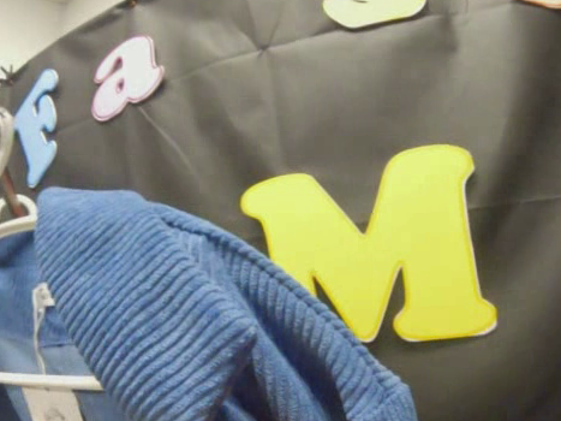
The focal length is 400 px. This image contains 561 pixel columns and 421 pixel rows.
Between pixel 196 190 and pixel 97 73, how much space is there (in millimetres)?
514

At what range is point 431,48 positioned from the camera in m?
0.56

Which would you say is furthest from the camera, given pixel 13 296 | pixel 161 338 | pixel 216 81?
pixel 216 81

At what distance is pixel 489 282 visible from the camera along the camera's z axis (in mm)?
461

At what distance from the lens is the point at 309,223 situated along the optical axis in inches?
22.20

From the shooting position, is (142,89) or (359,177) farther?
(142,89)

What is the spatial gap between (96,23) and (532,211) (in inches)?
45.27

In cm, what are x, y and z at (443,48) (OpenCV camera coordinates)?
(27.5, -32.3, 55.6)

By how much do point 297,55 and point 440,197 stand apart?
0.38 m

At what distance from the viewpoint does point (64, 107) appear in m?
0.87

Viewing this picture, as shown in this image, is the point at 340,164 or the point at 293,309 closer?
the point at 293,309

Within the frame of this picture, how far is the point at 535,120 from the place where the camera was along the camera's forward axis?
470 millimetres

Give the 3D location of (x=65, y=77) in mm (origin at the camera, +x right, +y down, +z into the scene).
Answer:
(-571, -459, 899)

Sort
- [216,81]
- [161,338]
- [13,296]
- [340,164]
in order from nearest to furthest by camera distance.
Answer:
[161,338] → [13,296] → [340,164] → [216,81]

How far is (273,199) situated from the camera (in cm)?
59.5

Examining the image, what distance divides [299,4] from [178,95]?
1.083 ft

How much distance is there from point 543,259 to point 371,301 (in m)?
0.26

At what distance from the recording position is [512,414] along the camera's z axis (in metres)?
0.42

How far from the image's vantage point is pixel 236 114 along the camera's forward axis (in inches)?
26.44

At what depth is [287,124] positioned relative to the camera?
0.63 meters

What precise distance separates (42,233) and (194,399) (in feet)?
0.33

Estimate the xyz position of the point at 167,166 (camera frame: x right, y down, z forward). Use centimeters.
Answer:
(-20.9, -10.0, 70.2)

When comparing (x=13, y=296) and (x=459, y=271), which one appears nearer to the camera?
(x=13, y=296)
